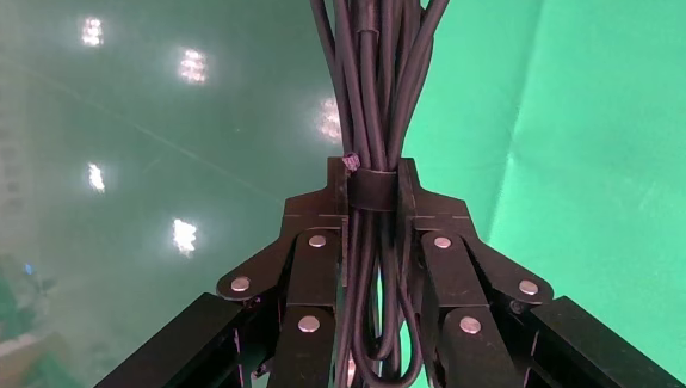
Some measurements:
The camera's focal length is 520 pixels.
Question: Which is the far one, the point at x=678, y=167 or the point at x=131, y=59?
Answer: the point at x=131, y=59

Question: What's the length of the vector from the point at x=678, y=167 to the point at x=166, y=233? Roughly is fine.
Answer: 59 cm

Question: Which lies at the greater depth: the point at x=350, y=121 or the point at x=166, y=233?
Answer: the point at x=166, y=233

